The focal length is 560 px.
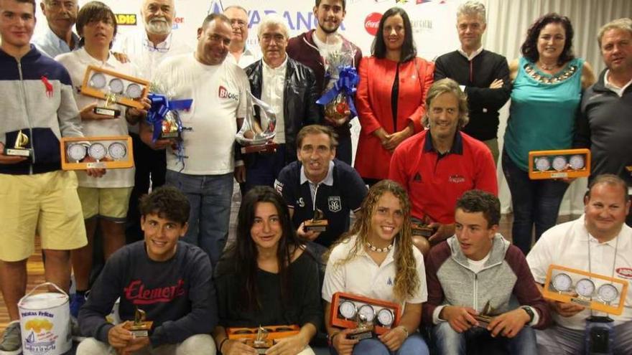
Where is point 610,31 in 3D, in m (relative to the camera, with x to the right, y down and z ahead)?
(1.76, -0.87, 3.36)

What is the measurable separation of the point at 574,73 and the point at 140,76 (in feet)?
9.21

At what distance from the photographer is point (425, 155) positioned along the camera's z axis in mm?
3395

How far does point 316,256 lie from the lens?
3.12 metres

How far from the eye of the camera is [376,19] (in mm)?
5859

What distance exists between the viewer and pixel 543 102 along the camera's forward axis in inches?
143

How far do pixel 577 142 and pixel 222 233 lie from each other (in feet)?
7.77

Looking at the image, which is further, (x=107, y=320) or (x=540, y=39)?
(x=540, y=39)

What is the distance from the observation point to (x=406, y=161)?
3.44m

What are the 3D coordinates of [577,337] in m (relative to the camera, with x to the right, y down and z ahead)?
(1.29, 0.79, 2.78)

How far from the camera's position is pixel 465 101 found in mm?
3344

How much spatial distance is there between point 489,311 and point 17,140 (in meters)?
2.55

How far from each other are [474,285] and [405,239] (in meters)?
0.41

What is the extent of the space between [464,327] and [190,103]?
202 cm

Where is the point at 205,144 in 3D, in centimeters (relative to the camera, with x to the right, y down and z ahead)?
(-68, -20, 347)

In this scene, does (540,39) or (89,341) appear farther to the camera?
(540,39)

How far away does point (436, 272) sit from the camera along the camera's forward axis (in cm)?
286

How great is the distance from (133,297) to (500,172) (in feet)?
15.6

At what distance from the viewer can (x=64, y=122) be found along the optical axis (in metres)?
3.12

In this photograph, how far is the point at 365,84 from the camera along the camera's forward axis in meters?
3.92
